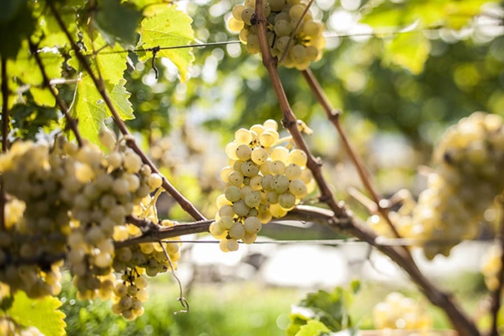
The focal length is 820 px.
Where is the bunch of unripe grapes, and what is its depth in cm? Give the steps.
Location: (103, 208)
Edges: (83, 297), (113, 135)
Size in the image = √((113 - 83)² + (297 - 135)²) = 165 px
True size ≈ 15.8 cm
Depth = focal length · true size / size in the image = 820 · 15.8 / 165 = 78.5 cm
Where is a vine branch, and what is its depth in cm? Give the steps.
Location: (56, 95)
Edges: (28, 41), (81, 145)
Size in the image = √((81 - 28)² + (145 - 41)²) = 117 px
True size ≈ 12.2 cm
Depth = focal length · true size / size in the image = 820 · 12.2 / 117 = 85.5 cm
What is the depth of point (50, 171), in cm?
79.3
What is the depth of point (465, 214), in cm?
123.8
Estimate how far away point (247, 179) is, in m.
0.92
